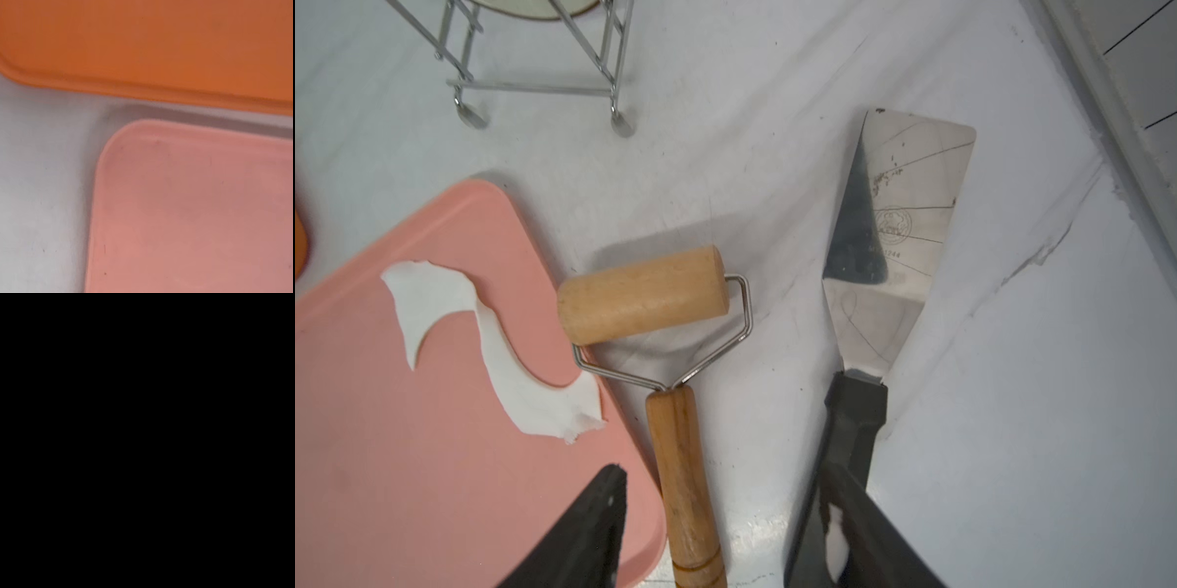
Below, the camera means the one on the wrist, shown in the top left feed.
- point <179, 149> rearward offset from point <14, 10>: 4.2 centimetres
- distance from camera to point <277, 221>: 26.5 centimetres
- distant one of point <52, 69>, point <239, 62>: point <239, 62>
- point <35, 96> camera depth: 19.7 centimetres
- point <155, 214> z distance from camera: 22.4 centimetres
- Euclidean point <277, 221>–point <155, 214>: 9.0 centimetres
